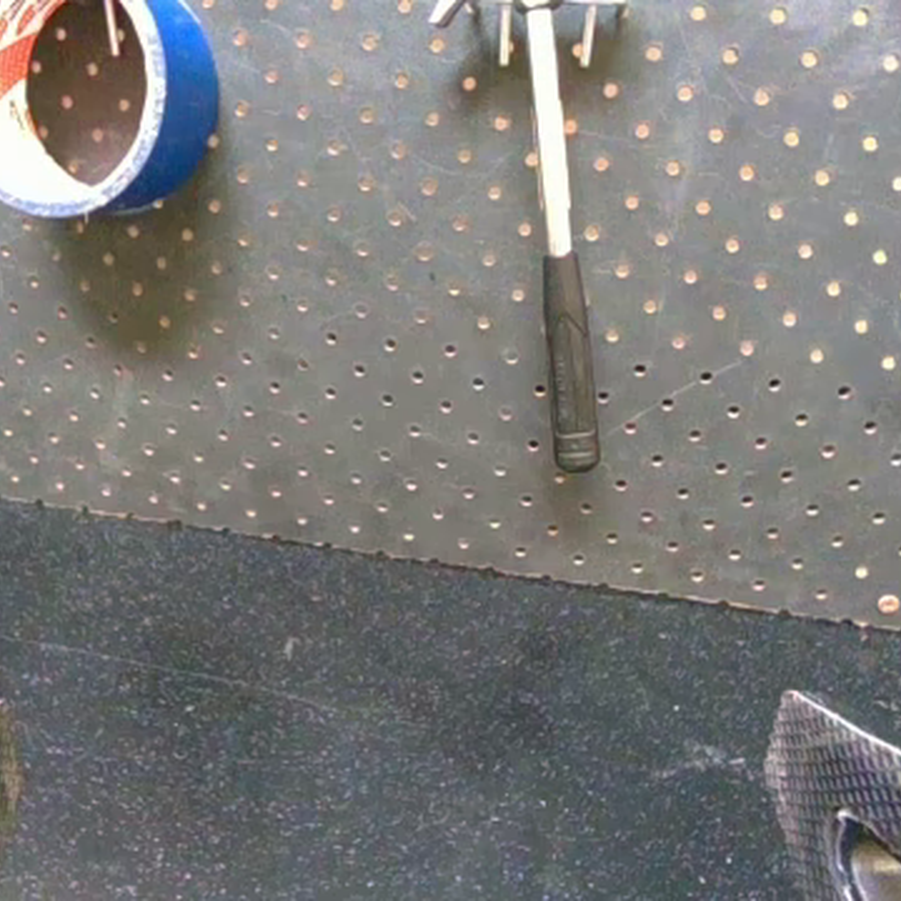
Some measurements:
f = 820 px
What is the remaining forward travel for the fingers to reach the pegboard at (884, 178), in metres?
0.228 metres

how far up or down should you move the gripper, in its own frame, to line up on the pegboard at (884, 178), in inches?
up 1.0 inches

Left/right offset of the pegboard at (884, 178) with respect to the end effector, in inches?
right 6.6 inches

